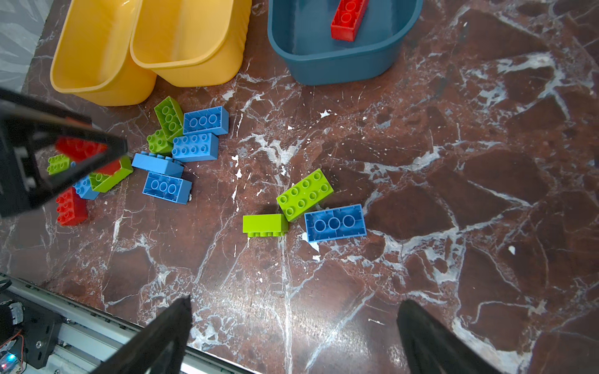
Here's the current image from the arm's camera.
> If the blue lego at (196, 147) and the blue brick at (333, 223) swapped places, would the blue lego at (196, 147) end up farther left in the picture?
no
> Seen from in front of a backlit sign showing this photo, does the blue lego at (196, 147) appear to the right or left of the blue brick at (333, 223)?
left
